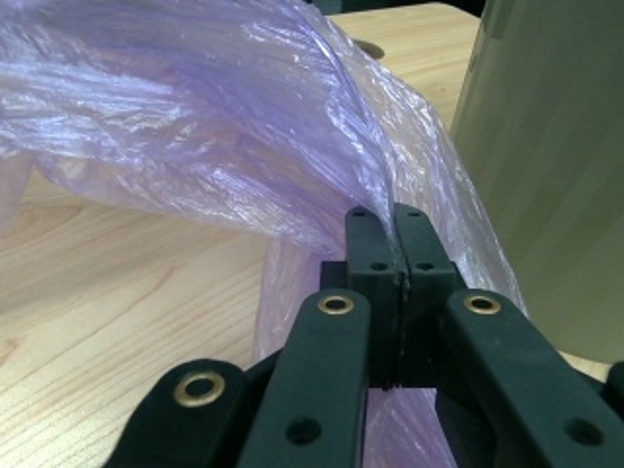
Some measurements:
> How much distance separates the camera from the point at (0, 390) (mm)? No need to be exact.
approx. 159 mm
> Is the point at (521, 340) nearer than 46 mm to the camera or not? Yes or no?
no
> depth of the point at (133, 215)
Answer in mm. No need to be exact.
approx. 224 mm
> At what distance from the camera does the point at (486, 84) appear (mm)? No need to be exact.
approx. 173 mm
> From this vantage point, how far off is the point at (217, 264) (mm)? No need to be exact.
approx. 209 mm
> From this vantage point, how far off is the point at (611, 20) (mm)? No need to be exact.
approx. 116 mm
